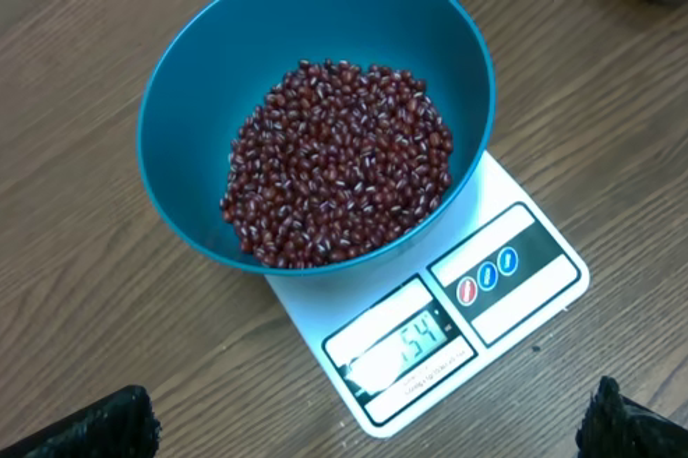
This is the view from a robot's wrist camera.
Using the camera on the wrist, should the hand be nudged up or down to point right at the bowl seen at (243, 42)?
Up, toward the bowl.
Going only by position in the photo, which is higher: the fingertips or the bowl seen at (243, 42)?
The bowl seen at (243, 42) is higher in the photo.
